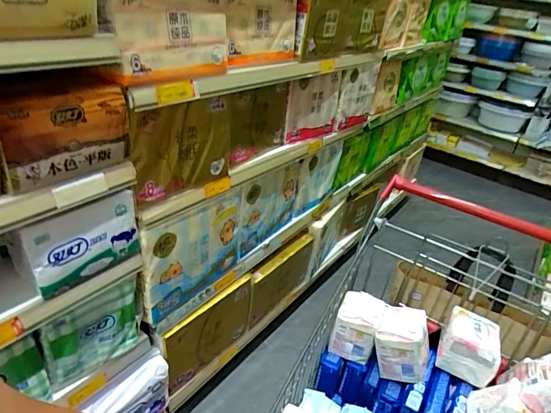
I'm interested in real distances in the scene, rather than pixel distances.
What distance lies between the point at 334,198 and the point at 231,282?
65.9 centimetres

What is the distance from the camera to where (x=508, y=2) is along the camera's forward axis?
7.302 ft

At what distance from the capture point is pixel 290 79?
1104 mm

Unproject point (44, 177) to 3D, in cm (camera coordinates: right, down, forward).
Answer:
(-40.8, -5.1, 66.3)

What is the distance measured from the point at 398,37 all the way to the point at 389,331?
45.92 inches

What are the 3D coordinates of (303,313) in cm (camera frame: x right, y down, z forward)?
(13.3, 51.4, 180.5)

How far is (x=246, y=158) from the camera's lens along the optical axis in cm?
113.5

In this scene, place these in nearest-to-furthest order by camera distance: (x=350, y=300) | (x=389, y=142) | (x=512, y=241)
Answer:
1. (x=350, y=300)
2. (x=389, y=142)
3. (x=512, y=241)

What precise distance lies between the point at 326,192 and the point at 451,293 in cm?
81.5

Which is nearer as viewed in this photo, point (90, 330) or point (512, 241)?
point (90, 330)

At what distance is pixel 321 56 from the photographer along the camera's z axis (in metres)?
1.178

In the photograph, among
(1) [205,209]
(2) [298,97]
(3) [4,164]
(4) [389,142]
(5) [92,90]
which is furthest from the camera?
(4) [389,142]

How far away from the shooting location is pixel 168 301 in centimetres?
105.1

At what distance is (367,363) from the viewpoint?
779 millimetres

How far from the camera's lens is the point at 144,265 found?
91.8 centimetres

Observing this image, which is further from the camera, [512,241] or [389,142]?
[512,241]

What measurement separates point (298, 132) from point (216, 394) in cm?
102.3

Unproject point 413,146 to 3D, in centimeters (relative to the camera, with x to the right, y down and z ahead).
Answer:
(81.5, -35.7, 222.7)

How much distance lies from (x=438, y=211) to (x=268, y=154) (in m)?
1.696

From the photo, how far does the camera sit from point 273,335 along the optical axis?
1.641 m

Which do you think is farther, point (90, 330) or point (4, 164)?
point (90, 330)

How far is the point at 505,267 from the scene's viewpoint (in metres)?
0.773

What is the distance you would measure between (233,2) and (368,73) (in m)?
0.622
